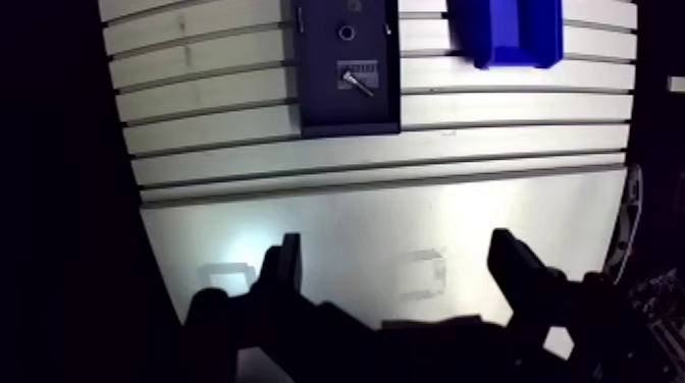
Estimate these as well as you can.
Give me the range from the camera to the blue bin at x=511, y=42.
45.1 cm
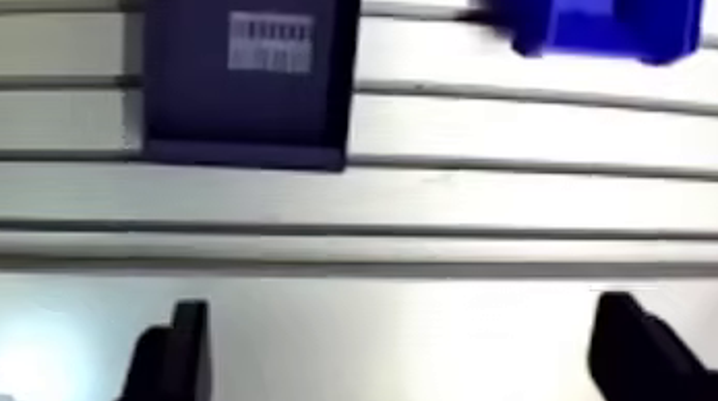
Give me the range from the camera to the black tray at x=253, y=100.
48.9 cm
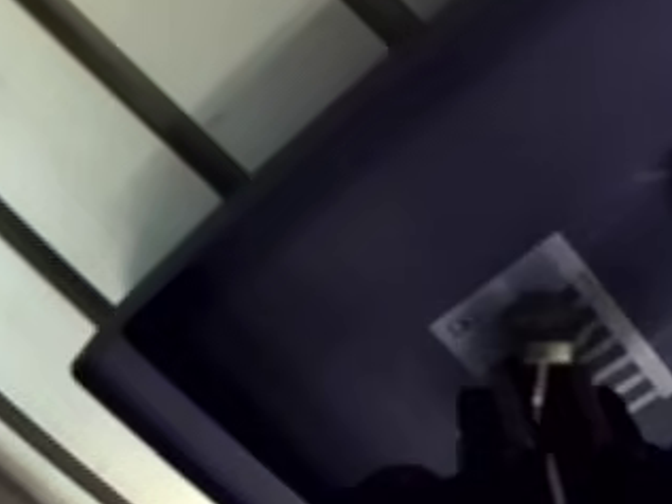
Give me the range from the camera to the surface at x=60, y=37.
17.0 cm
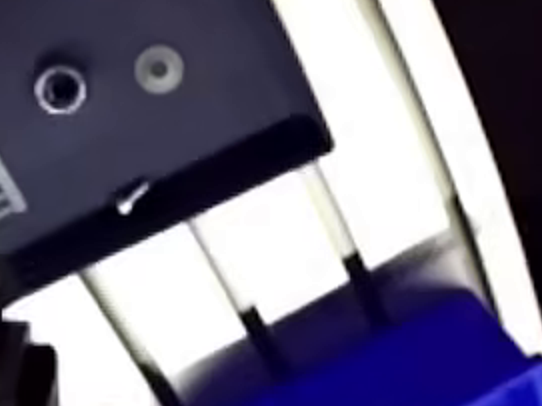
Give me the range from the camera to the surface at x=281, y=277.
32.2 cm
